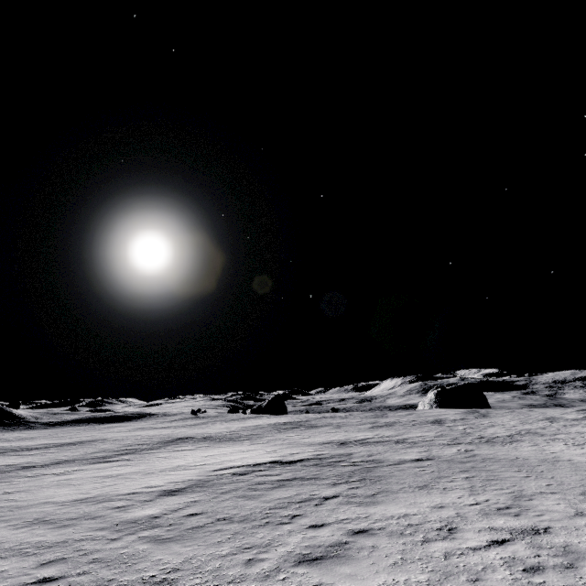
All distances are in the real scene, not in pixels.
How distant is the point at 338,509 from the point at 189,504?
5222 mm

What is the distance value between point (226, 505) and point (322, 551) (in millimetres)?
4930

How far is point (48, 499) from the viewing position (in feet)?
41.0

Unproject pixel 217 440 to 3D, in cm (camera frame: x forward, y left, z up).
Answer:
(3206, 827, -1618)

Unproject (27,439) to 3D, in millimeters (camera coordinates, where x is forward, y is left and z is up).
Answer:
(45438, 41249, -22648)

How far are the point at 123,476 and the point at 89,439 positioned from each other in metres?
32.1

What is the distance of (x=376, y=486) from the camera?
11305 mm

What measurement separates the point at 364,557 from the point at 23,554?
26.4 ft

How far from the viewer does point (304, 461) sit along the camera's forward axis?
695 inches

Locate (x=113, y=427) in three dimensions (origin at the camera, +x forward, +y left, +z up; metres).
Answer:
(60.91, 37.40, -27.88)

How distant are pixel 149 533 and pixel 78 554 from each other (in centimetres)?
162

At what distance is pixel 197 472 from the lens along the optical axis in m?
16.0

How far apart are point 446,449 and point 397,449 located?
302 cm

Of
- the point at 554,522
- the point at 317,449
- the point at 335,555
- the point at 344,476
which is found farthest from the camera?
the point at 317,449

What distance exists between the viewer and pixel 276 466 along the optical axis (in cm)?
1645

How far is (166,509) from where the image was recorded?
9.92 metres

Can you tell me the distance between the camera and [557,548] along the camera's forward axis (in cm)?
590

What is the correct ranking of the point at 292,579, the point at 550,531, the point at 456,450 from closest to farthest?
the point at 292,579 < the point at 550,531 < the point at 456,450

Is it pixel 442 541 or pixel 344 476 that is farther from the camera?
pixel 344 476

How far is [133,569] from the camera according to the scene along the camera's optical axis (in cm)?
600

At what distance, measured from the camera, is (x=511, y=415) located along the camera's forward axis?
38875 mm

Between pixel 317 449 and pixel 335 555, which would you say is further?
pixel 317 449

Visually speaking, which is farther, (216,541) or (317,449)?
(317,449)
